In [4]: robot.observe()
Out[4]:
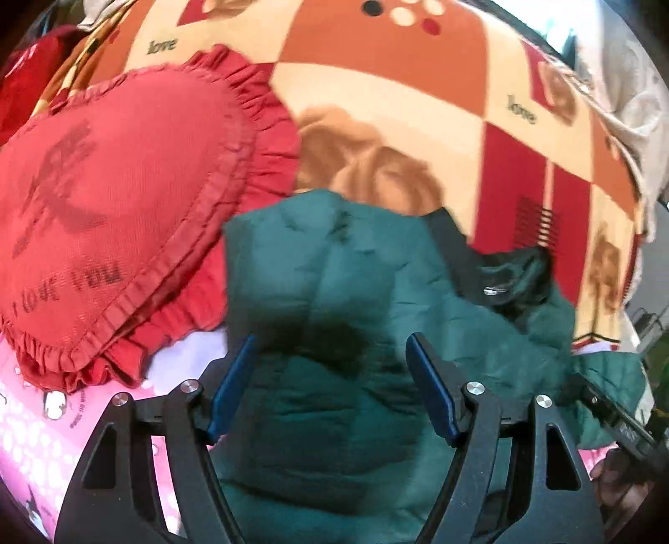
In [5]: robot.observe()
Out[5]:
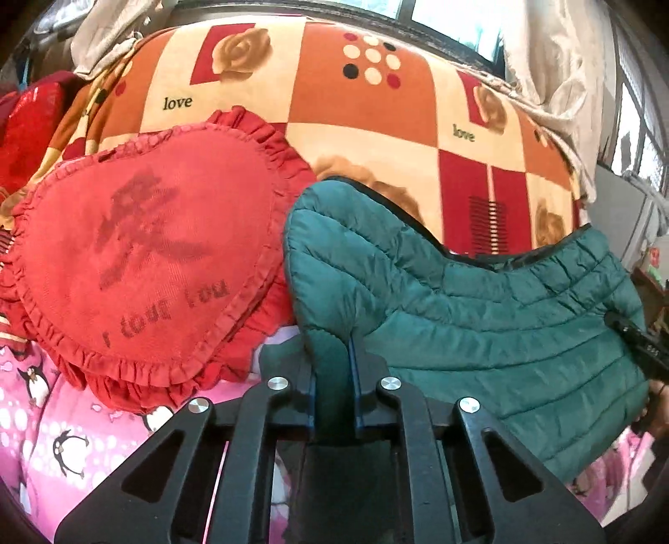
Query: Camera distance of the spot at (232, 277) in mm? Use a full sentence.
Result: The z-distance from the camera to the spot at (232, 277) is 241 millimeters.
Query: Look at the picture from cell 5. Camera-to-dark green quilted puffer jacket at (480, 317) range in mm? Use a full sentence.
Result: The dark green quilted puffer jacket at (480, 317) is at a depth of 191 millimeters.
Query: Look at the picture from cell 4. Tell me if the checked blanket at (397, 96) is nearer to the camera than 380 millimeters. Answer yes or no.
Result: yes
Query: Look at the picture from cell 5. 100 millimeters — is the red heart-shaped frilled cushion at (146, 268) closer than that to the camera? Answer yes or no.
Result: no
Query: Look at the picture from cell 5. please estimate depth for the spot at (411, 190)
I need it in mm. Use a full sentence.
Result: The distance between the lens and the spot at (411, 190) is 385 millimeters.
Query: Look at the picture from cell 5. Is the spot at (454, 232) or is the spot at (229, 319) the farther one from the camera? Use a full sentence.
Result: Given the spot at (454, 232) and the spot at (229, 319), the farther one from the lens is the spot at (454, 232).
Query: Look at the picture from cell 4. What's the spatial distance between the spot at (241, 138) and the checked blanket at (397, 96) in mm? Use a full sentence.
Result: The Euclidean distance from the spot at (241, 138) to the checked blanket at (397, 96) measures 173 millimeters.
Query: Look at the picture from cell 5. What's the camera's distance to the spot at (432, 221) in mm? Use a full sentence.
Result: The range from the camera to the spot at (432, 221) is 395 millimeters.
